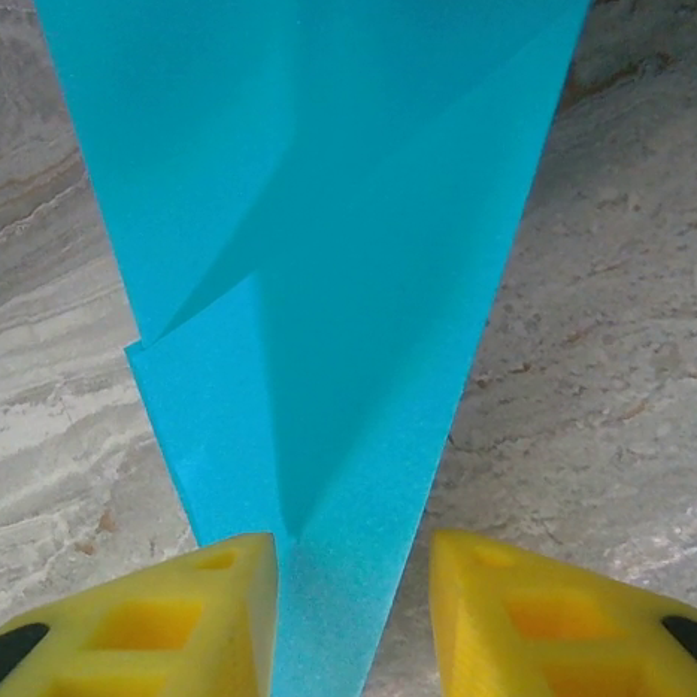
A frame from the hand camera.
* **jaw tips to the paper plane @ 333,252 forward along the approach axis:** 3.7 cm.
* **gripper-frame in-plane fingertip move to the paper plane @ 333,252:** Left by 0.3 cm, then up by 4.0 cm.
